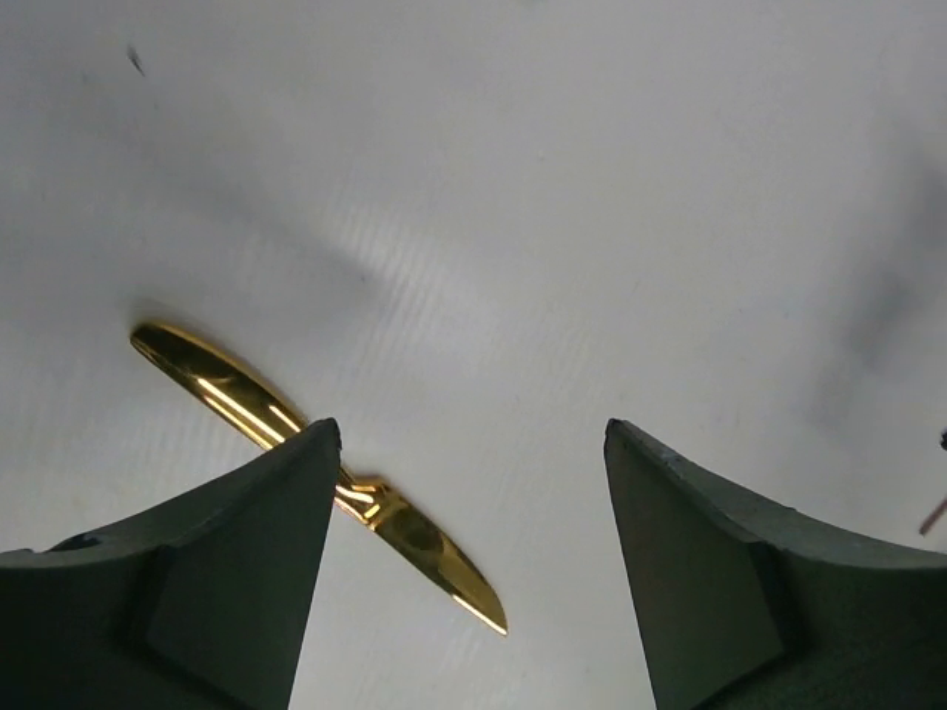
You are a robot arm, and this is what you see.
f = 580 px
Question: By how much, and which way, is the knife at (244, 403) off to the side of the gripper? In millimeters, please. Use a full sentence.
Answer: The sideways correction needed to align the end effector with the knife at (244, 403) is 76mm left.

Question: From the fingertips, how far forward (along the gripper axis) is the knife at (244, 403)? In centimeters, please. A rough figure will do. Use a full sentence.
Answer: Ignoring sideways offset, the knife at (244, 403) is ahead of the fingertips along the gripper's pointing direction by 3cm.

